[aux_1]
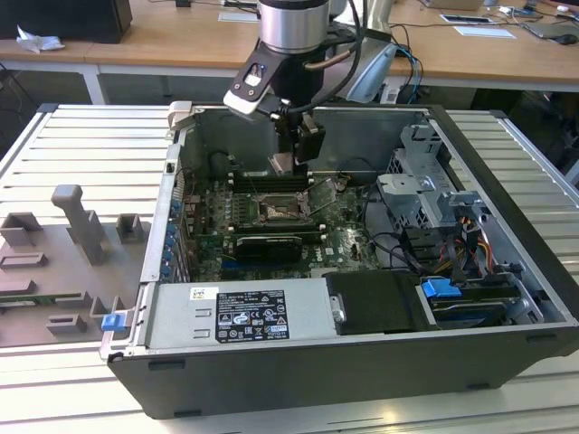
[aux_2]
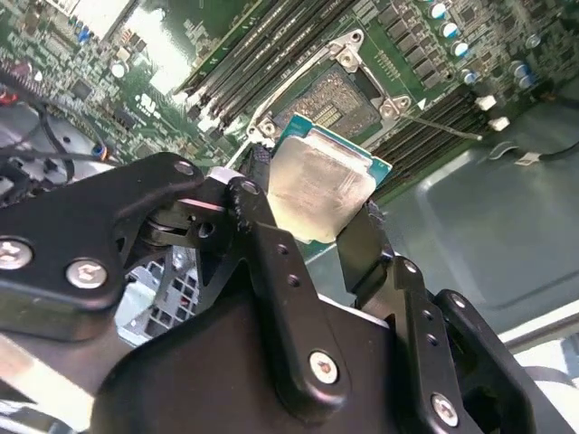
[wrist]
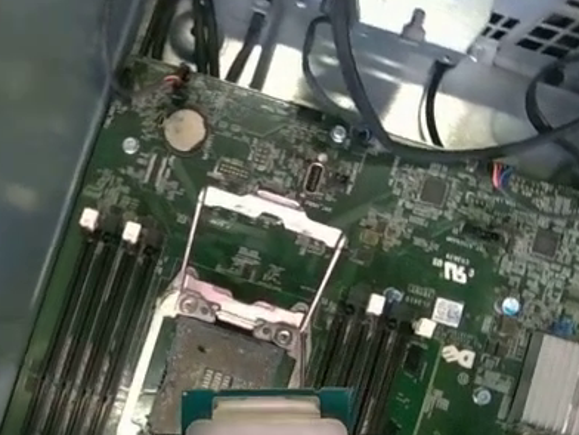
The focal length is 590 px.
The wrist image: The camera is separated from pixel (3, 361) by 25.0 centimetres.
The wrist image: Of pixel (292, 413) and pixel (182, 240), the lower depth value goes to pixel (292, 413).
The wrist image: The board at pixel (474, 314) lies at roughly 28.4 centimetres from the camera.
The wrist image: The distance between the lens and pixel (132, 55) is 28.4 centimetres.
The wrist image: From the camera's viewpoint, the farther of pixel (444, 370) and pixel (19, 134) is pixel (444, 370).
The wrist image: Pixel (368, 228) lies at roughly 28.3 centimetres from the camera.
